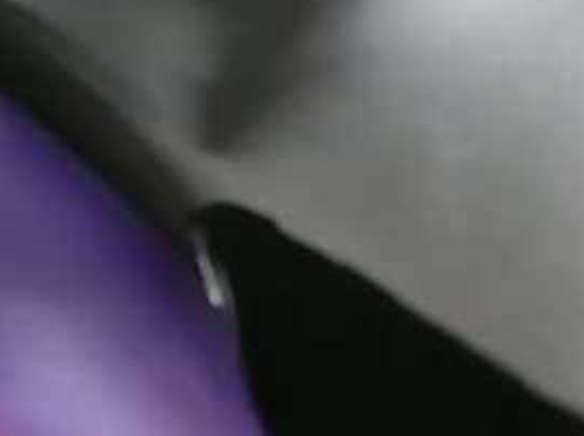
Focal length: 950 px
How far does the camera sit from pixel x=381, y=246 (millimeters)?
146mm
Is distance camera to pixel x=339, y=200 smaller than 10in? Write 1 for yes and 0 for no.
1
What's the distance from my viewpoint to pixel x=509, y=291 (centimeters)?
15.2cm
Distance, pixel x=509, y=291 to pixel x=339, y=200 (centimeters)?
3.5cm
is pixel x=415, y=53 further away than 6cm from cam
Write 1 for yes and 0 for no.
1
